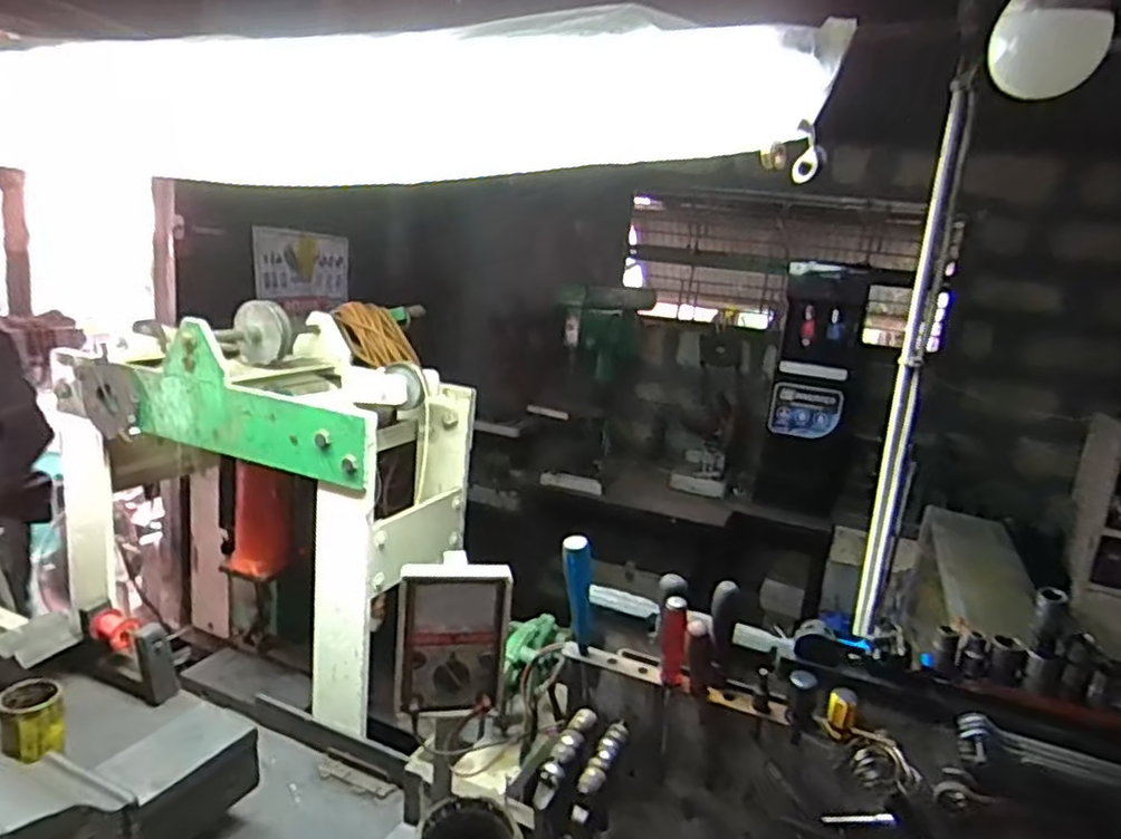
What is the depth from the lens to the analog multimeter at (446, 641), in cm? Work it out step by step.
Opposite edges: (453, 551), (453, 711)
Physical size parallel to the image plane ≈ 18.5 cm
Size in pixels = 711 - 551 = 160 px
Focal length ≈ 730 px
Depth = focal length * physical size / size in pixels = 730 * 18.5 / 160 = 84.4 cm
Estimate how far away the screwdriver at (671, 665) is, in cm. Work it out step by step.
Opposite edges: (669, 597), (665, 752)
Physical size parallel to the image plane ≈ 16.1 cm
Size in pixels = sqrt((669 - 665)^2 + (752 - 597)^2) = 155 px
Depth = focal length * physical size / size in pixels = 730 * 16.1 / 155 = 75.8 cm
